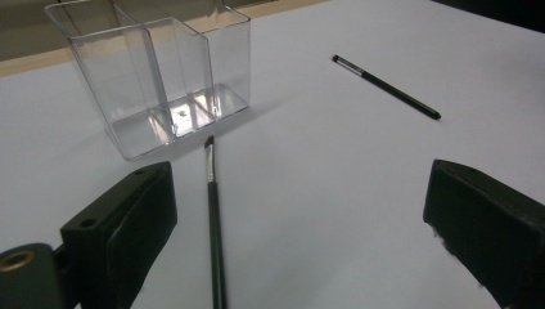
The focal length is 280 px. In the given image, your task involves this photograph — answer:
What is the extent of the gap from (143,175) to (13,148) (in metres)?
0.231

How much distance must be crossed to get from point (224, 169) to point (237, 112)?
7.4 cm

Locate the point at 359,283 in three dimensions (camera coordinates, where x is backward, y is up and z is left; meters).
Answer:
(-0.166, -0.077, -0.052)

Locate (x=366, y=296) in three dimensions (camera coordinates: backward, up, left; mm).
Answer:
(-161, -83, -55)

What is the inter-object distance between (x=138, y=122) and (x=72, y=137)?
0.082 metres

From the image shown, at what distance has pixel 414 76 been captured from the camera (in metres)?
0.346

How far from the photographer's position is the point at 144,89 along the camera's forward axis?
0.195 meters

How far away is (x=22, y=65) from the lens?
360mm

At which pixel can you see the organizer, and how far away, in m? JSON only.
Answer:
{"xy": [160, 77], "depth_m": 0.197}

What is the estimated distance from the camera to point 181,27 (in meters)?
0.187

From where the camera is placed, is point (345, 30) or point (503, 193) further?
point (345, 30)

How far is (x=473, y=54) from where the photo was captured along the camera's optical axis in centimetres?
39.5

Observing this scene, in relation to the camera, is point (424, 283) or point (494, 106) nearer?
point (424, 283)

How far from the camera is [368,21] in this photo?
0.468 m

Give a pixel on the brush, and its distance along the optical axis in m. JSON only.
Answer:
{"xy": [214, 218], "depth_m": 0.190}

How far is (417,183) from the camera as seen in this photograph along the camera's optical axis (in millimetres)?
224

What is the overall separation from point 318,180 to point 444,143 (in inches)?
5.30

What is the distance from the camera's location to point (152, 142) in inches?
8.88

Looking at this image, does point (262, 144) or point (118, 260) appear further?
point (262, 144)
